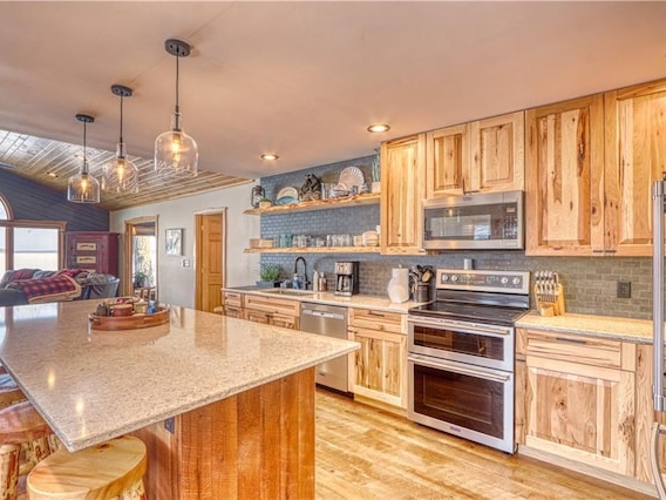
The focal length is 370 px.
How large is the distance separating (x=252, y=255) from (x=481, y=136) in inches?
138

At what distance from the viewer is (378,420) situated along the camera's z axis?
293 centimetres

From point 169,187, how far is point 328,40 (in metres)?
5.43

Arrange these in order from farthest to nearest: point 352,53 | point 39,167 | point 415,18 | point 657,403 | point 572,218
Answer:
point 39,167 → point 572,218 → point 352,53 → point 415,18 → point 657,403

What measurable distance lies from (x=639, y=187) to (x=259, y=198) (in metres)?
3.83

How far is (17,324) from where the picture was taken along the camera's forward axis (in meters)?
2.13

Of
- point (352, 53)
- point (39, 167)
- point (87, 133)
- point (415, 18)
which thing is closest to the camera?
point (415, 18)

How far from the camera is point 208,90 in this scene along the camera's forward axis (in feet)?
7.56

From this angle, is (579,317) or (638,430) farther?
(579,317)

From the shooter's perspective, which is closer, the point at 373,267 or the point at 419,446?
the point at 419,446

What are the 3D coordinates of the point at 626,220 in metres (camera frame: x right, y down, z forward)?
(1.80, -0.18, 2.25)

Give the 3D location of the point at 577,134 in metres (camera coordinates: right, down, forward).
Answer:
(1.60, -0.76, 2.40)

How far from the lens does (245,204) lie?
17.9ft

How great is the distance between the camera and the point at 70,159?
5.94 m

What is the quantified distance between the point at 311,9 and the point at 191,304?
5.90 m

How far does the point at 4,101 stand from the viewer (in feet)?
8.11

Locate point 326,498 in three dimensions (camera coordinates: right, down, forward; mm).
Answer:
(-35, 1342, 1986)

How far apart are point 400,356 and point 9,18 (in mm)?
3009

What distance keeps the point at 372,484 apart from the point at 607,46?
8.57 feet

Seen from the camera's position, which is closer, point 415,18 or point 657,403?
point 657,403

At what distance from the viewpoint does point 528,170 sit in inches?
102

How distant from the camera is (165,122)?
2860mm

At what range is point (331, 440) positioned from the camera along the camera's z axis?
2.61 meters
